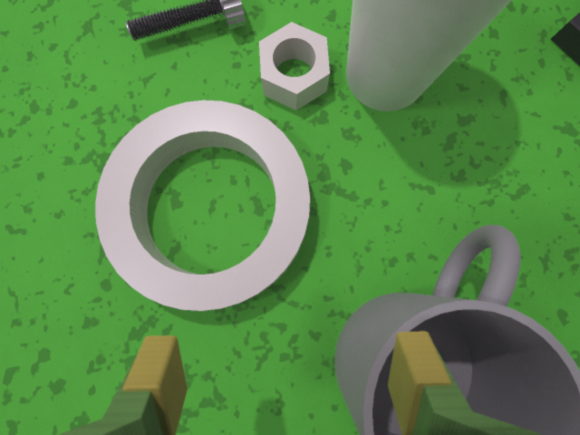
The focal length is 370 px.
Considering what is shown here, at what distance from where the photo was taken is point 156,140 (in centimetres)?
19.8

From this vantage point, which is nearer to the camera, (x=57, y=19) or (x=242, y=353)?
(x=242, y=353)

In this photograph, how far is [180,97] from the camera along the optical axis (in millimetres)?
228

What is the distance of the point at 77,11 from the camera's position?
23.8cm

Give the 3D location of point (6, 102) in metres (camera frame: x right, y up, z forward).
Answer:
(-0.173, 0.070, 0.228)

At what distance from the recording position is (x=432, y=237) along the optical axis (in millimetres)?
213

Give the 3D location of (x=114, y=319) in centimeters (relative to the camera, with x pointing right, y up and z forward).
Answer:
(-9.7, -5.6, 20.6)

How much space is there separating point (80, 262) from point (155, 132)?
0.282 ft

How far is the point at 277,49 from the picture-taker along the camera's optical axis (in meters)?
0.21

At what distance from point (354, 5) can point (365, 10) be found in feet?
0.05

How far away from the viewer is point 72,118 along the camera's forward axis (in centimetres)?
22.6

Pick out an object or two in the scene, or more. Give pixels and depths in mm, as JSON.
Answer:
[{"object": "bolt", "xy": [185, 16], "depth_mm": 218}, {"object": "mug", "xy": [472, 346], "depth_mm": 193}, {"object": "cup", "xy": [409, 45], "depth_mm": 154}, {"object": "nut", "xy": [298, 49], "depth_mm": 222}]

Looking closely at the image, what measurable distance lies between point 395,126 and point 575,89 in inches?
4.45

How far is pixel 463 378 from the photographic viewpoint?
7.73 inches

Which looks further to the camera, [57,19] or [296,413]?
[57,19]

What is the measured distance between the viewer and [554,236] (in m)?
0.21

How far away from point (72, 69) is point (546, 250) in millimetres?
303
